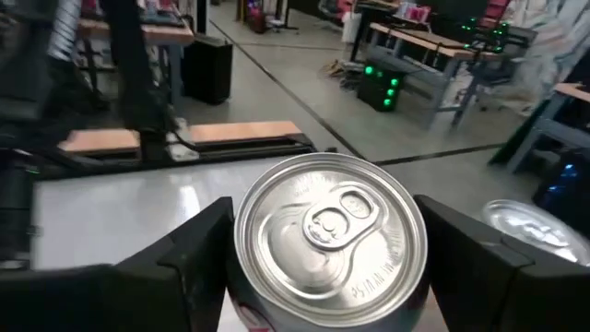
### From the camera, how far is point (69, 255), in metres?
0.43 m

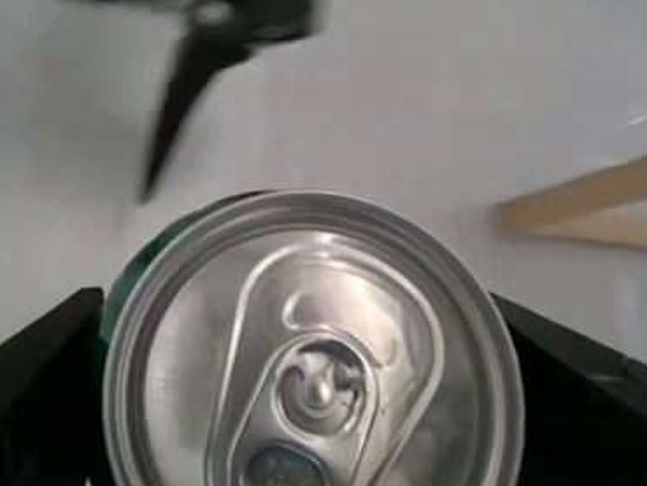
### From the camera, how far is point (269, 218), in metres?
0.09 m

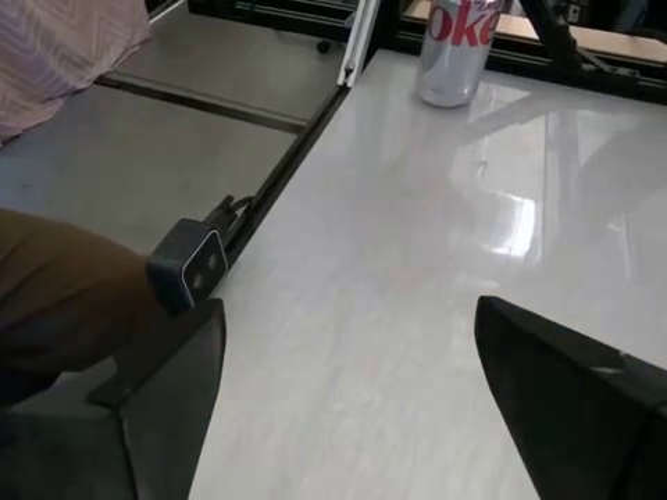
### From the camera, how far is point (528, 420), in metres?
0.09 m

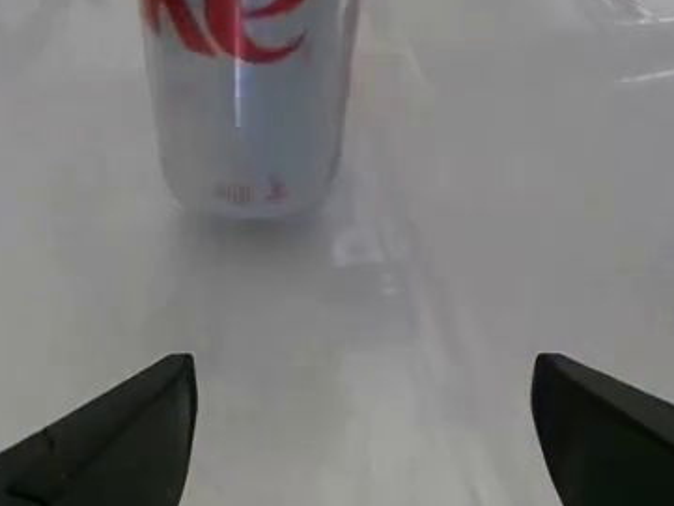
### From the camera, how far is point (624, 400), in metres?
0.08 m

